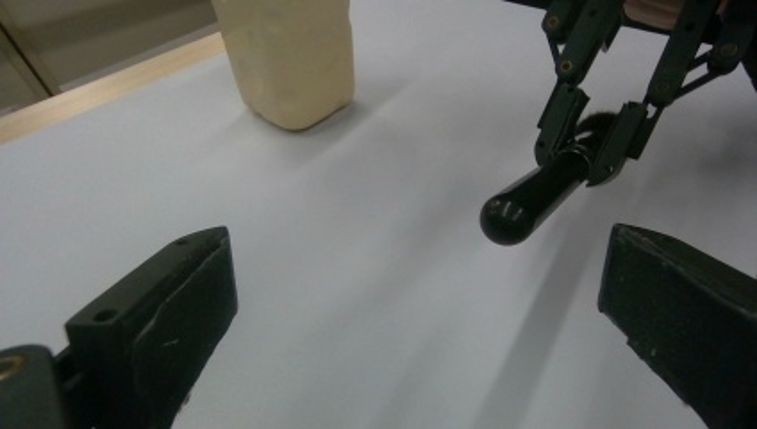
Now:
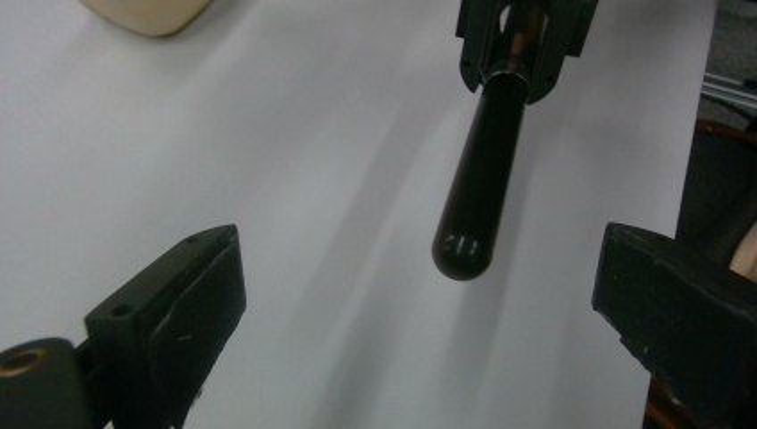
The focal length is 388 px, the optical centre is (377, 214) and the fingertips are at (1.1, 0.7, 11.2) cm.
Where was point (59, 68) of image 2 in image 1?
[213, 143]
